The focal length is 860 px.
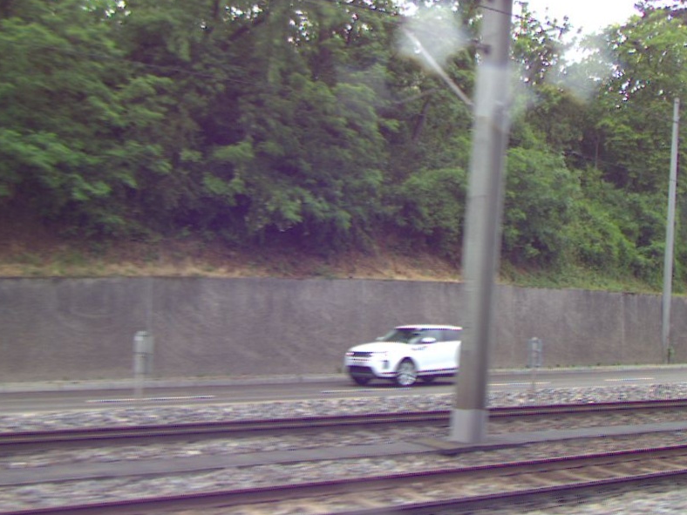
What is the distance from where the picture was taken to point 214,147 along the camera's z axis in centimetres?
2463

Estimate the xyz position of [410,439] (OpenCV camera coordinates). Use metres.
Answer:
(0.87, 2.29, 11.14)

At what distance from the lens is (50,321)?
20.6 meters

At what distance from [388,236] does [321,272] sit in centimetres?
526

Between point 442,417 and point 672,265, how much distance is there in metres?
35.1

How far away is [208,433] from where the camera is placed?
1047cm

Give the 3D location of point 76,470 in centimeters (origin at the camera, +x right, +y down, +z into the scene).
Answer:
(-266, 203, 827)

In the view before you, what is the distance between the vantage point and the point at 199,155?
2542cm

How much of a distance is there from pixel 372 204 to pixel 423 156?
14.4 ft

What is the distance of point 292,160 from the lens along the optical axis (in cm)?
2837

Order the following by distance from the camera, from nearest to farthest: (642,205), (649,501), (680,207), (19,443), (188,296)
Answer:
(649,501) < (19,443) < (188,296) < (642,205) < (680,207)

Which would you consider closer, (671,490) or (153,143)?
(671,490)

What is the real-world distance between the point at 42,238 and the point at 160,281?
3360 mm

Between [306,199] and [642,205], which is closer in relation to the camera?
[306,199]

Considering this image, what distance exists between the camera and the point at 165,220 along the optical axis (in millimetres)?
25415

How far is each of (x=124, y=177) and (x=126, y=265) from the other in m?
2.22

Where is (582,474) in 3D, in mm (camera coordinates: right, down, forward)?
(2475, 2160, 8869)

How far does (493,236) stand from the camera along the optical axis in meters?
12.2

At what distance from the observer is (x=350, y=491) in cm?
859

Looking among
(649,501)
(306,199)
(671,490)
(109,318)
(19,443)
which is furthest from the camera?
(306,199)

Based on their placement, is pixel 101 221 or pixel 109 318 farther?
pixel 101 221

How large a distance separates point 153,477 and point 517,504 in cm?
360

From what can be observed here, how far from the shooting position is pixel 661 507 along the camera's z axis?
6933 mm
